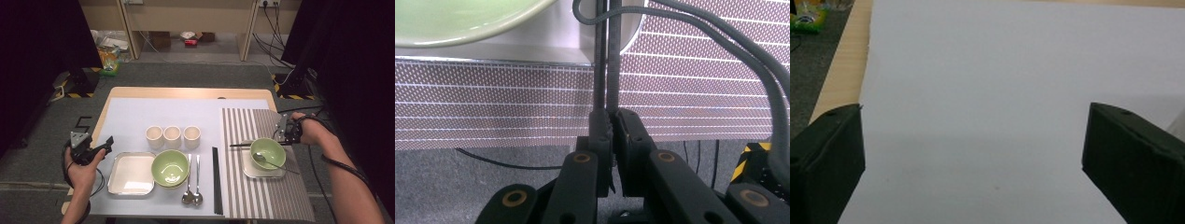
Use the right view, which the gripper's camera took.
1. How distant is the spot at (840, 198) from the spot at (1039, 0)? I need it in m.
0.391
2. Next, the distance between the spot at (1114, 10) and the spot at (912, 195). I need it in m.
0.345
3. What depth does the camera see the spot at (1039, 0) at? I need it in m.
0.409
